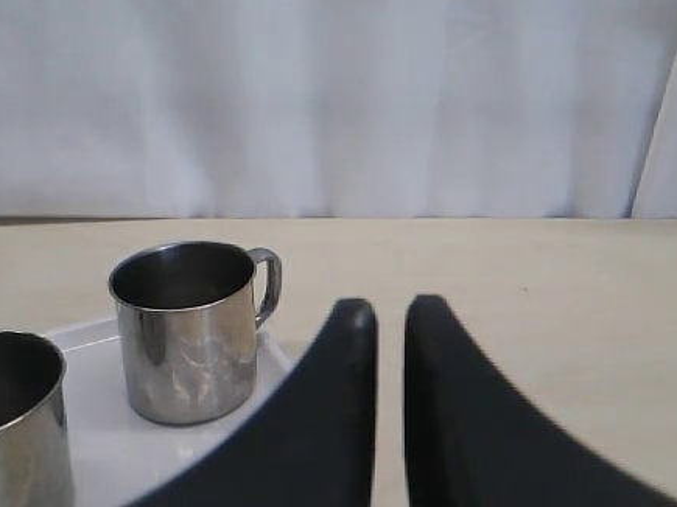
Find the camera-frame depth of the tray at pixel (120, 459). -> 43.4 cm, roughly.
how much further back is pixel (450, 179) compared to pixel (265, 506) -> 65.9 cm, approximately.
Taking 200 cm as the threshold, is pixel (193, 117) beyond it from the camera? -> No
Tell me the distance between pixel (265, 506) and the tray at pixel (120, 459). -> I'd say 39.8 cm.
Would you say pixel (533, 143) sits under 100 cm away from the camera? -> Yes
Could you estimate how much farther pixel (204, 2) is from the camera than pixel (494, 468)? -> Roughly 55.5 cm farther from the camera.
